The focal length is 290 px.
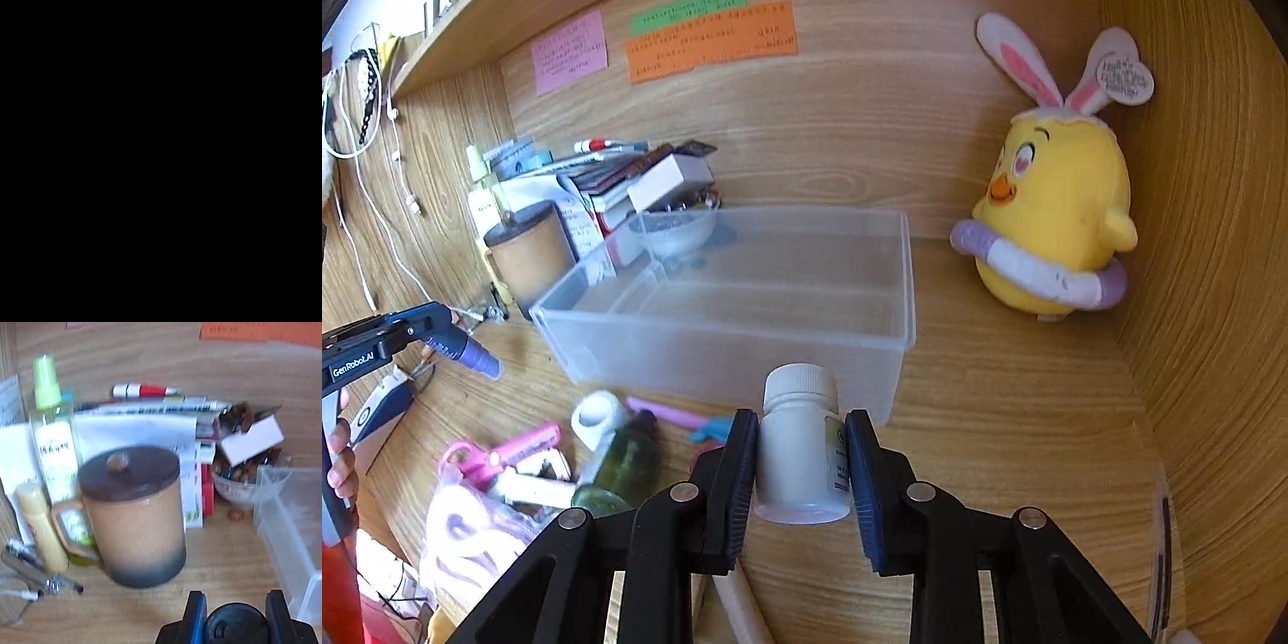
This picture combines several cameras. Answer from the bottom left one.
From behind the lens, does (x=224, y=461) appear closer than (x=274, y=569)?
No

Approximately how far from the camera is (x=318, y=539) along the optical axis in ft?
0.976

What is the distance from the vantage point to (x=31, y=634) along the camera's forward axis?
9.22 inches

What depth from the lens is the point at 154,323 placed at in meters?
0.338

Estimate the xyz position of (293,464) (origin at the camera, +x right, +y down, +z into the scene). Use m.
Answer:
(0.201, -0.032, 0.410)

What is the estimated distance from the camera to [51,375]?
0.220 meters

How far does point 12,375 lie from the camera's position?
354mm

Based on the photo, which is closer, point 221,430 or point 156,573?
point 156,573

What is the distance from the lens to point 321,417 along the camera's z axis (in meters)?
0.373

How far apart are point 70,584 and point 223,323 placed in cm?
35.3

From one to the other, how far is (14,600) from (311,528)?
35.7 centimetres

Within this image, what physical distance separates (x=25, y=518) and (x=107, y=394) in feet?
0.661

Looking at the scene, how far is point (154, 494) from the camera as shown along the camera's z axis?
0.729ft

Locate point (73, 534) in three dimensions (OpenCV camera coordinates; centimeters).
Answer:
(-9.1, 4.9, 28.2)

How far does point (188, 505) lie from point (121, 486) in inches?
5.21

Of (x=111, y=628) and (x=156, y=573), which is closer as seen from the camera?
(x=111, y=628)

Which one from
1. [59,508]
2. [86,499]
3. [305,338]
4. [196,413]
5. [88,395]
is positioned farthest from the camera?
[88,395]

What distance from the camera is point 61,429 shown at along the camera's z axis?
0.239 metres

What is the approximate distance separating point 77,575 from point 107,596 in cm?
5.0

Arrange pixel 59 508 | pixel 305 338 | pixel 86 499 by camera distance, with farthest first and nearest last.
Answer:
pixel 305 338
pixel 59 508
pixel 86 499

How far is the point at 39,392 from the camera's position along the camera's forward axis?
8.71 inches

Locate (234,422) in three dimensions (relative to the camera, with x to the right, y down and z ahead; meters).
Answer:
(0.085, -0.074, 0.334)

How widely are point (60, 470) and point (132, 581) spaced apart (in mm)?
123
